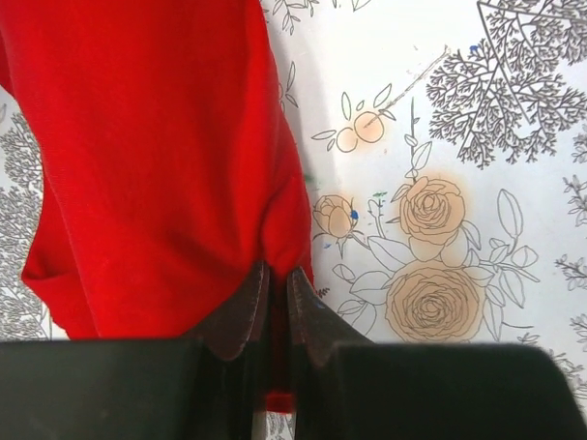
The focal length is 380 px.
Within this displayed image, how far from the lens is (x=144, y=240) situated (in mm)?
122

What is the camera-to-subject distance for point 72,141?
117 mm

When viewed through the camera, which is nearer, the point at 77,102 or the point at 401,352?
the point at 401,352

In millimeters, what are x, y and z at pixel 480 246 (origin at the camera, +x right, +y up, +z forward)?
(77, -11, 157)

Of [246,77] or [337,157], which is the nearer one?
[246,77]

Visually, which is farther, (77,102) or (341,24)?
(341,24)

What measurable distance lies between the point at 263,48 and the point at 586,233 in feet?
0.47

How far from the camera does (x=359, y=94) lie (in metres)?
0.15

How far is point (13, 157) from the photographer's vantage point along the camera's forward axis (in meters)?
0.18

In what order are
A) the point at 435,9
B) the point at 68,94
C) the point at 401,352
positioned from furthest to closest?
the point at 435,9, the point at 68,94, the point at 401,352

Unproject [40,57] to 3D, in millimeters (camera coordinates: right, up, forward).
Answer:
(-78, 50, 115)

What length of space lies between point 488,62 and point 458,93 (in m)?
0.01

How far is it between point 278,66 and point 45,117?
8.8 centimetres

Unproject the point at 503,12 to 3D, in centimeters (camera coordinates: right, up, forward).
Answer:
(7.8, 7.7, 14.3)

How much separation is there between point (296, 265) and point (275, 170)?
3.4 cm

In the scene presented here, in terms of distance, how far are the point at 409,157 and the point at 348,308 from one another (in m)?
0.07

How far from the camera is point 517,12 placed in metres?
0.14

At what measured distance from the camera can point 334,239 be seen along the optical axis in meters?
0.16

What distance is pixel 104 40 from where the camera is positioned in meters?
0.11

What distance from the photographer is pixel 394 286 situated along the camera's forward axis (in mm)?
164

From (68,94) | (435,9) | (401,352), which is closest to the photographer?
(401,352)

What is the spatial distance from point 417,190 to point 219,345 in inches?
4.45

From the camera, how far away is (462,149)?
0.15 m
